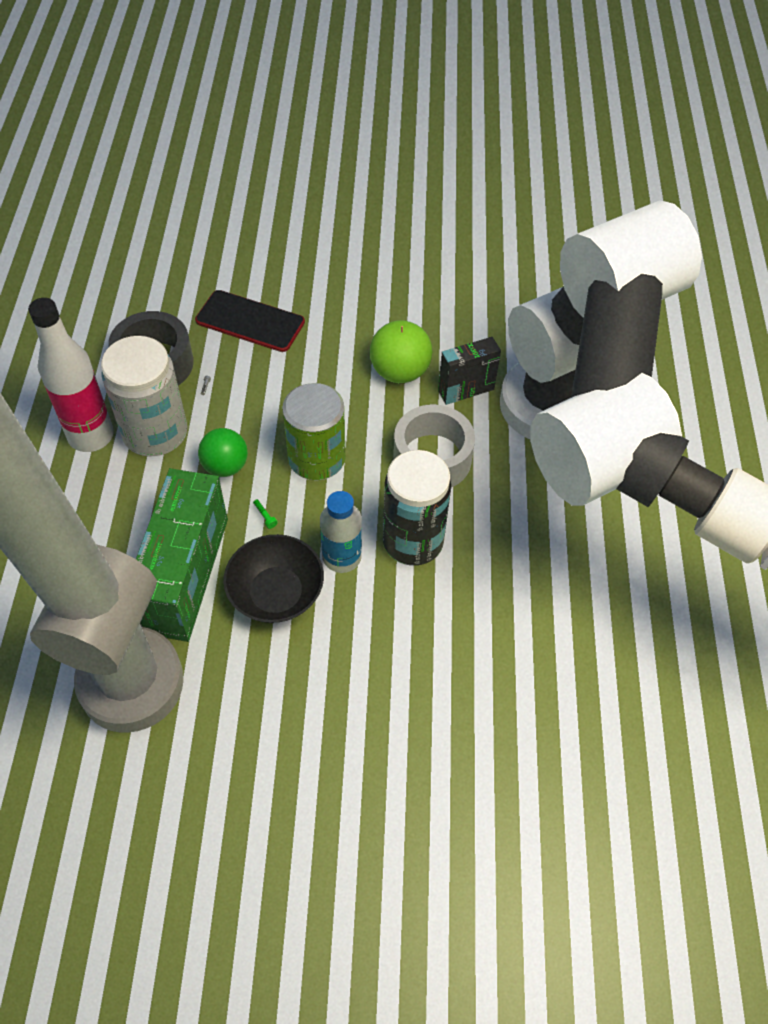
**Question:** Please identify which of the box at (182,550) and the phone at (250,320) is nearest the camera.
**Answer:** Between the phone at (250,320) and the box at (182,550), the nearer to the camera turns out to be the box.

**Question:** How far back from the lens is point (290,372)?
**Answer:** In camera coordinates, point (290,372) has a depth of 1352 millimetres.

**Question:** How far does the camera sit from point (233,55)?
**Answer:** Point (233,55) lies at roughly 1743 millimetres from the camera.

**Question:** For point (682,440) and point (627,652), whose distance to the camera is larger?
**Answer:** Depth comparison of point (682,440) and point (627,652): the farther is point (627,652).

